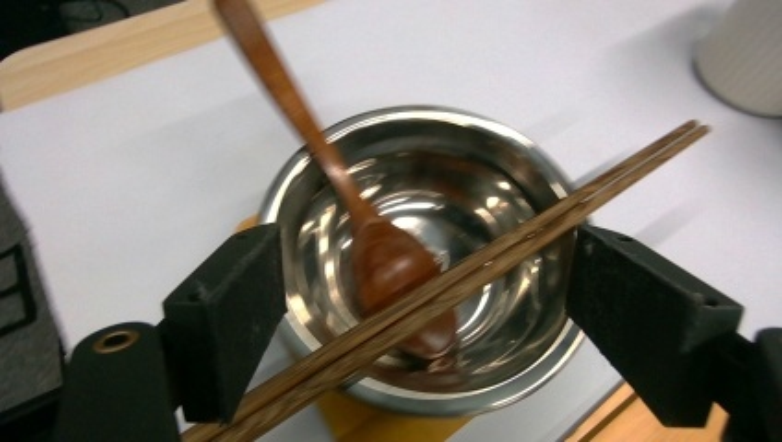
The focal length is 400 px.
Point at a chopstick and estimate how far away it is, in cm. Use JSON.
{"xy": [321, 371], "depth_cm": 12.4}
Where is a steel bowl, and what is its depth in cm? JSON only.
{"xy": [452, 174], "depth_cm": 20.4}
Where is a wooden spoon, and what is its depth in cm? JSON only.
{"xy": [395, 264], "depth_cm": 17.6}
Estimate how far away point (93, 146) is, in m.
0.235
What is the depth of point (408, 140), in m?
0.197
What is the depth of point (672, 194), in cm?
23.8
